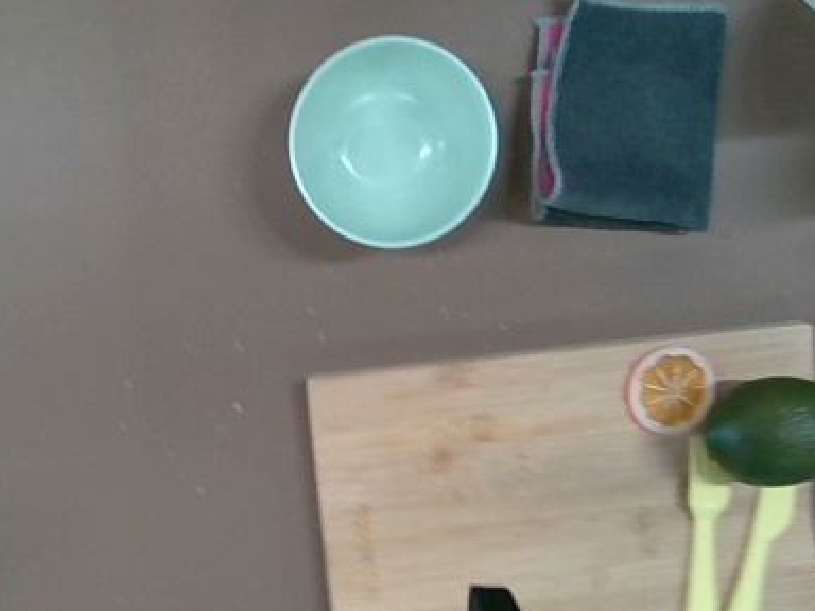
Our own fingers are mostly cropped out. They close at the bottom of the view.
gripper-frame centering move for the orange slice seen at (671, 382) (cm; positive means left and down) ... (-26.2, 3.2)
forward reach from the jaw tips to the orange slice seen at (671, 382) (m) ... 0.361
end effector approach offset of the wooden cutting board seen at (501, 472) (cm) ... 36.6
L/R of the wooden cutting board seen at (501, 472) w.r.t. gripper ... right
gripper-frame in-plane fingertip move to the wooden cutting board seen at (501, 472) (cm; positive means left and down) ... (-15.5, 9.2)
